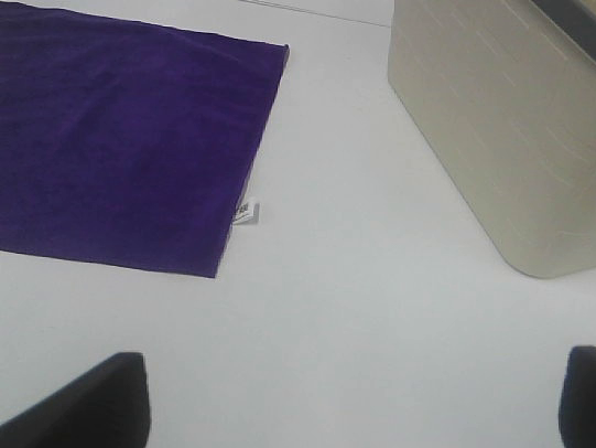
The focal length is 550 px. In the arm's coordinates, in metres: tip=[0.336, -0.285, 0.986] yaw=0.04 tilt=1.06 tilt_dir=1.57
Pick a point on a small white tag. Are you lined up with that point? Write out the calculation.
Small white tag: pixel (248, 212)
Going straight down, the gripper lands: below the picture
Gap right in the picture ≈ -0.059 m
Gap up in the picture ≈ 0.247 m
Picture right, in the arm's axes = (cos(yaw), sin(yaw)) = (cos(0.04), sin(0.04)) = (0.999, 0.040)
Picture up, in the arm's axes = (-sin(yaw), cos(yaw)) = (-0.040, 0.999)
Move = gap right × picture right + gap up × picture up = -0.059 × (0.999, 0.040) + 0.247 × (-0.040, 0.999) = (-0.069, 0.244) m
Target = tip + move = (0.336, -0.285) + (-0.069, 0.244) = (0.267, -0.041) m
Distance to move = √((-0.069)² + 0.244²) = 0.254 m
Lined up (within 0.02 m)? 0.254 ≥ 0.02, so no
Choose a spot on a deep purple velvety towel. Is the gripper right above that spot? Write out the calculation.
Deep purple velvety towel: pixel (133, 121)
Going straight down, the gripper lands: below the picture
Gap right in the picture ≈ -0.166 m
Gap up in the picture ≈ 0.338 m
Picture right, in the arm's axes = (cos(yaw), sin(yaw)) = (cos(0.04), sin(0.04)) = (0.999, 0.040)
Picture up, in the arm's axes = (-sin(yaw), cos(yaw)) = (-0.040, 0.999)
Move = gap right × picture right + gap up × picture up = -0.166 × (0.999, 0.040) + 0.338 × (-0.040, 0.999) = (-0.179, 0.331) m
Target = tip + move = (0.336, -0.285) + (-0.179, 0.331) = (0.157, 0.046) m
Distance to move = √((-0.179)² + 0.331²) = 0.376 m
Lined up (within 0.02 m)? 0.376 ≥ 0.02, so no
